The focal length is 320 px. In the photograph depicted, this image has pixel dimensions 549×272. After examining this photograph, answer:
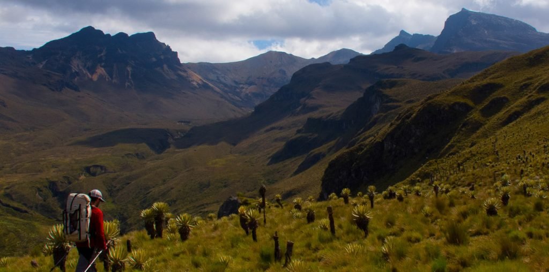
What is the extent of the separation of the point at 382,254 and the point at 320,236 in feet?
12.7

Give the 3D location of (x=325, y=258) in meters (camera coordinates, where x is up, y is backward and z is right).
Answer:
(-4.38, -11.30, 1.80)

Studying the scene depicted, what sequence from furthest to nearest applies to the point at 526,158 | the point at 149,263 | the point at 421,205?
the point at 526,158
the point at 421,205
the point at 149,263

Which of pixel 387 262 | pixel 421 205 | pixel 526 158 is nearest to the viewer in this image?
pixel 387 262

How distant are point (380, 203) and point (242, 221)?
930 centimetres

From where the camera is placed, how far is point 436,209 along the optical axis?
15.0m

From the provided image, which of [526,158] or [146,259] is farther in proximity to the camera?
[526,158]

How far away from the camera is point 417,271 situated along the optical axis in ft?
27.3

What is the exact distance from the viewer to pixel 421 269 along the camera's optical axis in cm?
830

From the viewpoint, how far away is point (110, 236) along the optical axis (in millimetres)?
11820

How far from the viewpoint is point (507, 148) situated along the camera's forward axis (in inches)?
2923

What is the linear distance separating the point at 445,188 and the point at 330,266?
20994 mm

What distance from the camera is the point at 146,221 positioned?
1692 centimetres

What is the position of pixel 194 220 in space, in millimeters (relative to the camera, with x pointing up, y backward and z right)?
(-5949, -22250, -5573)

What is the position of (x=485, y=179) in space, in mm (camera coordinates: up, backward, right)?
(-6908, -50250, 33354)

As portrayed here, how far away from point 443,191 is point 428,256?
53.4ft

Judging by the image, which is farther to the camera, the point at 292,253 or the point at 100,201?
the point at 292,253

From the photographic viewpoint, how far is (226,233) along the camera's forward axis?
16688 mm

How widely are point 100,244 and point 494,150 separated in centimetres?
9073

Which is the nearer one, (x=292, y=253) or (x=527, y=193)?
(x=292, y=253)

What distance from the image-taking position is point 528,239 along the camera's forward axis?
962 centimetres

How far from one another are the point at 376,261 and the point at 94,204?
9.18 m

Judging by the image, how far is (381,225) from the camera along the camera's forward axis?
14031 mm
